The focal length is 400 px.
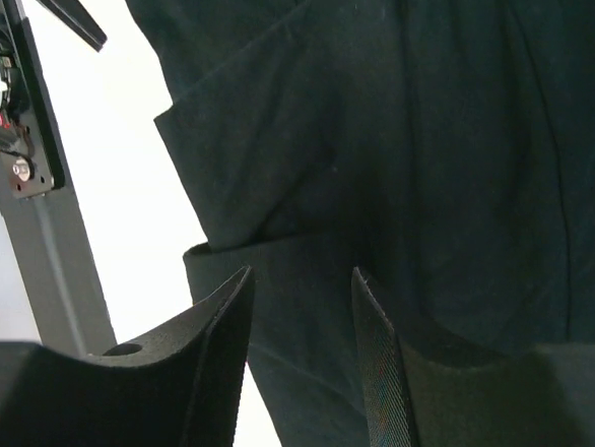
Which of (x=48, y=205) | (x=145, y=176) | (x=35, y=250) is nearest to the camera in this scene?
(x=145, y=176)

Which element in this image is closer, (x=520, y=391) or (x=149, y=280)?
(x=520, y=391)

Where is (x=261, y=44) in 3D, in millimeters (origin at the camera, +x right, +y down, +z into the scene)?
(-15, -76, 170)

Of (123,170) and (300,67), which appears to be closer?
(300,67)

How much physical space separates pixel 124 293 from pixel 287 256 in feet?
0.604

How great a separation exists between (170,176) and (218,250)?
89 millimetres

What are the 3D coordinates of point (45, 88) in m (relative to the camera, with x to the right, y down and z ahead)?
(-0.190, -0.102, 0.302)

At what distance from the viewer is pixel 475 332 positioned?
0.572ft

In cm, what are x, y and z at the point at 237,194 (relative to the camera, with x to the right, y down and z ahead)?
(-2.7, -1.3, 18.0)

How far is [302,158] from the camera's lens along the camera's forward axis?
179 mm

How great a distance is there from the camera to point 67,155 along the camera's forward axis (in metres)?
0.306

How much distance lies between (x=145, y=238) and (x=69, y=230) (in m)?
0.095

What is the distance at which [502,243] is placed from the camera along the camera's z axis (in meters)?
0.159

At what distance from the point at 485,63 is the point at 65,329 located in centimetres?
39.1

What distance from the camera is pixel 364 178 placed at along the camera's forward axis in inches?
7.08

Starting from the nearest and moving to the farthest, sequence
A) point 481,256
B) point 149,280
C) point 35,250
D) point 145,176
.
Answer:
point 481,256 < point 145,176 < point 149,280 < point 35,250

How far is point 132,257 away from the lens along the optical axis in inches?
11.48

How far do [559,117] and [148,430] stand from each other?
0.522 feet

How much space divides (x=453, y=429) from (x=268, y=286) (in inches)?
5.39

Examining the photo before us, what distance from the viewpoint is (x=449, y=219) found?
0.168 meters

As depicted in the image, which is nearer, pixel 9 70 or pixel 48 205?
pixel 9 70

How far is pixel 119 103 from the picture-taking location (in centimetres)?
26.4

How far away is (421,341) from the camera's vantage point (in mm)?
80
